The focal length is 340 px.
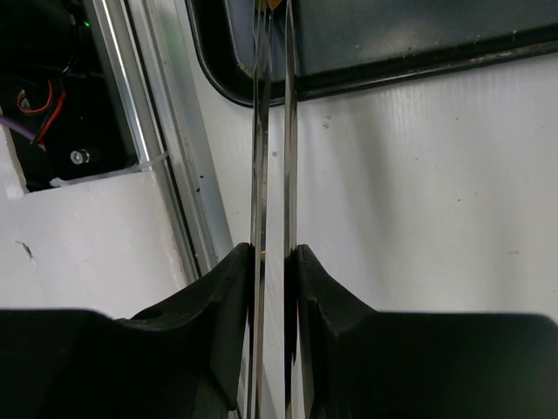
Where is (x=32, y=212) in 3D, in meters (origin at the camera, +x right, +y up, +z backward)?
(-0.213, -0.005, -0.284)

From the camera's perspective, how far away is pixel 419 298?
23.2 cm

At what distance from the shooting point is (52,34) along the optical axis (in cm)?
20.6

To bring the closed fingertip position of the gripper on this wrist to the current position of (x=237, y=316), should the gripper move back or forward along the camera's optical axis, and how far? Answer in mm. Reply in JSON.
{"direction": "back", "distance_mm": 38}

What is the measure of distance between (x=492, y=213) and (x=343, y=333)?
0.668 feet

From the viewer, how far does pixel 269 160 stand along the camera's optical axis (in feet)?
0.749

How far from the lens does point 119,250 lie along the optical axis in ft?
0.892

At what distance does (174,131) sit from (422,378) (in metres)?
0.251

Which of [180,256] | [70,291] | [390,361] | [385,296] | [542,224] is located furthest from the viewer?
[70,291]

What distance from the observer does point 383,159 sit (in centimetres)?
21.3

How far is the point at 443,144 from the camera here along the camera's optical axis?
0.668 ft

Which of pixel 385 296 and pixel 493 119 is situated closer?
pixel 493 119

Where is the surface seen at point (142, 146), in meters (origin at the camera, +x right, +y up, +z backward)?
(-0.104, 0.044, -0.245)

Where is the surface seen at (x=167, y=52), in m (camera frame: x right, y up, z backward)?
(-0.081, 0.105, -0.233)

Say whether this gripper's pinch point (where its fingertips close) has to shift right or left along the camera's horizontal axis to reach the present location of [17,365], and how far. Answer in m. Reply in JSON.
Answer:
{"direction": "left", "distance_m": 0.019}

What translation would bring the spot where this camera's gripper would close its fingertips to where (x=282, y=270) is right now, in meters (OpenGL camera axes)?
(0.002, -0.027, -0.099)

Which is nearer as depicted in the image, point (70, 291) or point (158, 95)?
point (158, 95)

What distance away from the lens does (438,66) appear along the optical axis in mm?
177

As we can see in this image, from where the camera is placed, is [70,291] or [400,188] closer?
[400,188]

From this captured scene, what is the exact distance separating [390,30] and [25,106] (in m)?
0.268

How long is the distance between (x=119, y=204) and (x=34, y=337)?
251mm

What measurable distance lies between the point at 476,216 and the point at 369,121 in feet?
0.290

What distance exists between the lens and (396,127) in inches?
8.14

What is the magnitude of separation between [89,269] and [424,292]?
0.264 m

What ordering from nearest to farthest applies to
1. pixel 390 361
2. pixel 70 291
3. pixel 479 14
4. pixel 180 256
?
pixel 390 361, pixel 479 14, pixel 180 256, pixel 70 291

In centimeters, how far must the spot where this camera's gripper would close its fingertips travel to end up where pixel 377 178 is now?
10.0

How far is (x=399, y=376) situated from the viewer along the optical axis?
3.0 cm
